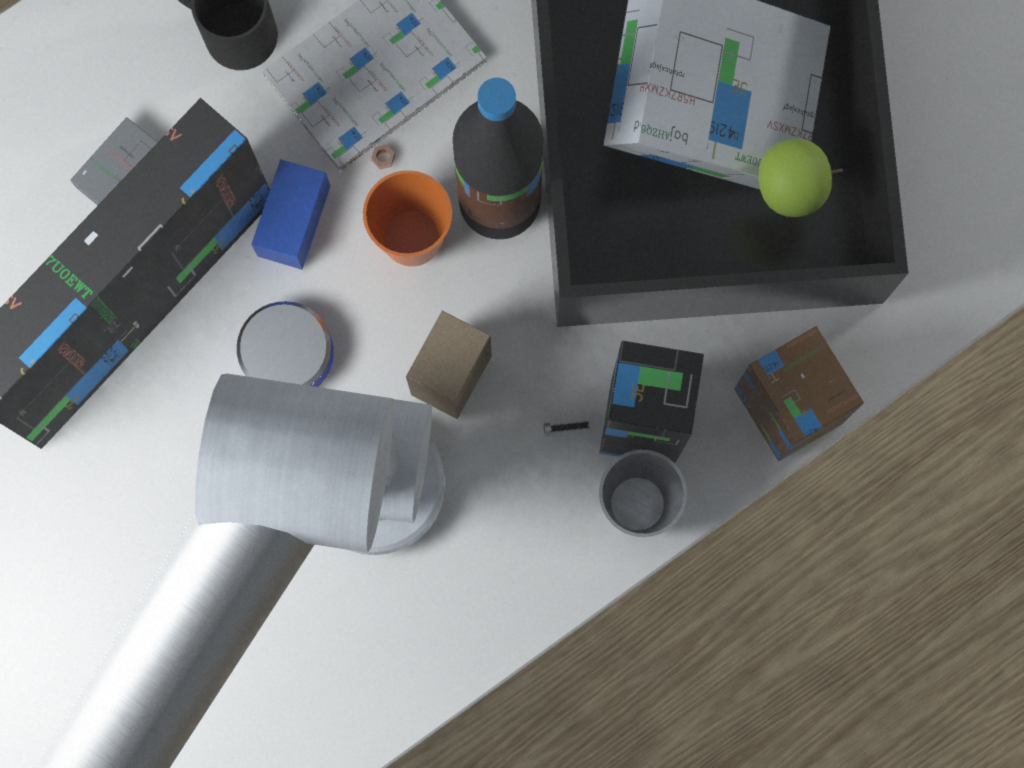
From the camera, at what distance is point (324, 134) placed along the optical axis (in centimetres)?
185.1

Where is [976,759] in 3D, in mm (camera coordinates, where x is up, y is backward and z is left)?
(-488, -2605, -604)

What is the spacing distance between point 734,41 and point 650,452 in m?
0.37

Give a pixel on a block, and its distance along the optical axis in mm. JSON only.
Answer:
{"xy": [291, 214], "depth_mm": 1804}

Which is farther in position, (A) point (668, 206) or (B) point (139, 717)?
(A) point (668, 206)

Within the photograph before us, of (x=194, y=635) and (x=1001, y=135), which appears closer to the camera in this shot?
(x=194, y=635)

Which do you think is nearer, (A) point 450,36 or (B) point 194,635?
(B) point 194,635

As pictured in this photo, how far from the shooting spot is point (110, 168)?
1.83 metres

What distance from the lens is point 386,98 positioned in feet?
6.09

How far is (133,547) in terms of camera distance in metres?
1.80

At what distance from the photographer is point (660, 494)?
1.80m

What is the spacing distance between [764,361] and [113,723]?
0.69m

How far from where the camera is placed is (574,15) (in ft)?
6.18

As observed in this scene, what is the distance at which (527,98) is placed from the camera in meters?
1.87

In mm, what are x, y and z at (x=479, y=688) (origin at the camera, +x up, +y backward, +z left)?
(-270, -1774, 29)

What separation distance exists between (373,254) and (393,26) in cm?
21.6

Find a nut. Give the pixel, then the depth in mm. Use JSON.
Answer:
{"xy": [378, 152], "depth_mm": 1856}

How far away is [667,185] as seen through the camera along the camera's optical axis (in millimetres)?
1853

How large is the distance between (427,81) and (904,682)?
1176mm
